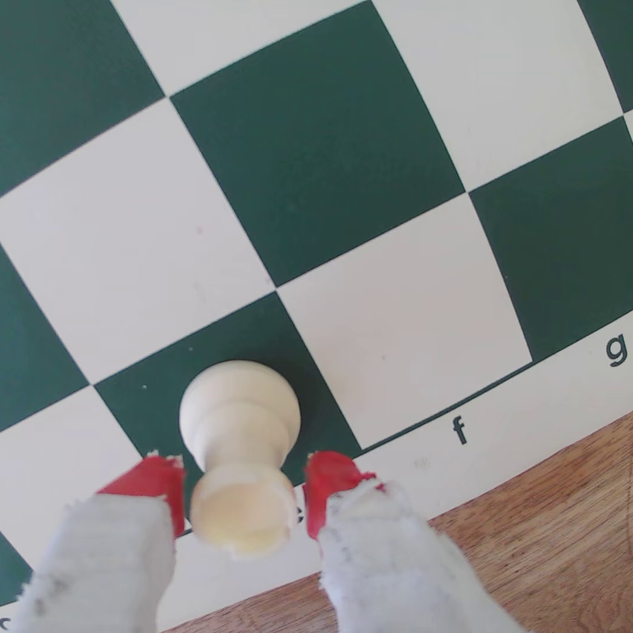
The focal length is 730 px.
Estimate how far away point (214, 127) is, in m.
0.11
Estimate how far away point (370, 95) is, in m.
0.11
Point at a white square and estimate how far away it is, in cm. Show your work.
Position in the image: (400, 359)
Endpoints: (319, 369), (501, 277)
Size in the image = sqrt((501 - 319)**2 + (369 - 277)**2) = 204 px
True size ~ 3.6 cm
Depth = focal length * true size / size in the image = 730 * 3.6 / 204 = 12.9 cm
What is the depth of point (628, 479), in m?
0.14
